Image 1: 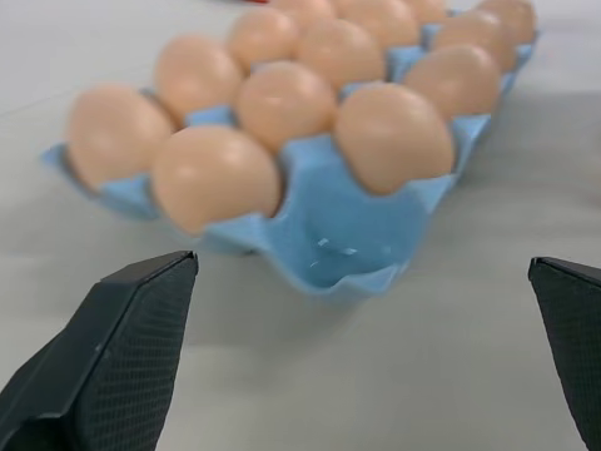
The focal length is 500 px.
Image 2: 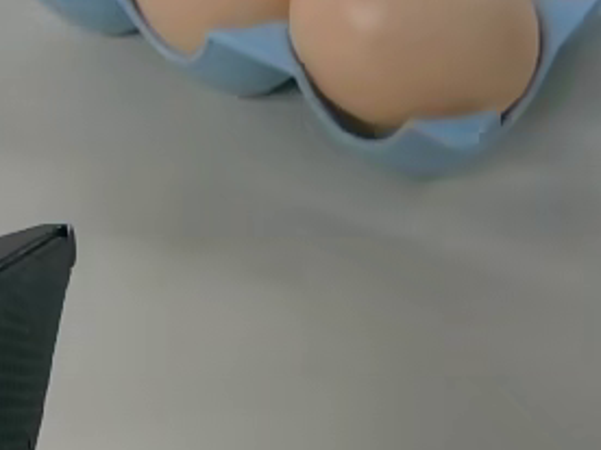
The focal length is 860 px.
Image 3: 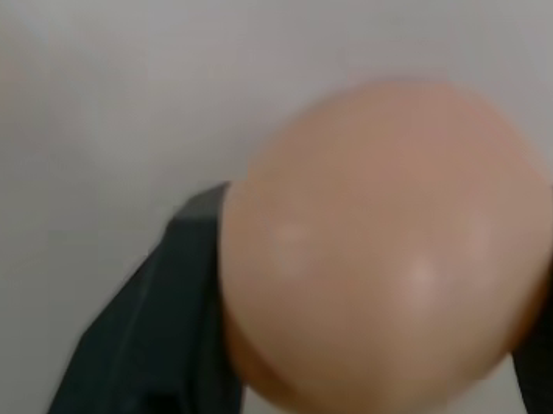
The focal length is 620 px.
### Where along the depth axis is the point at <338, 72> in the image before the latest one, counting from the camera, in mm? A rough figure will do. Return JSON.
{"estimate_mm": 172}

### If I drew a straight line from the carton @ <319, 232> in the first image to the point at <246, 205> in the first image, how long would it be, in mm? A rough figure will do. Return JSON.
{"estimate_mm": 27}

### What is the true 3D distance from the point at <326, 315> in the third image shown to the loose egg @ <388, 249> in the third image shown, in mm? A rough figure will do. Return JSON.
{"estimate_mm": 9}

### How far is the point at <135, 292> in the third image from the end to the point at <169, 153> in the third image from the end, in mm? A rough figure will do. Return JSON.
{"estimate_mm": 94}

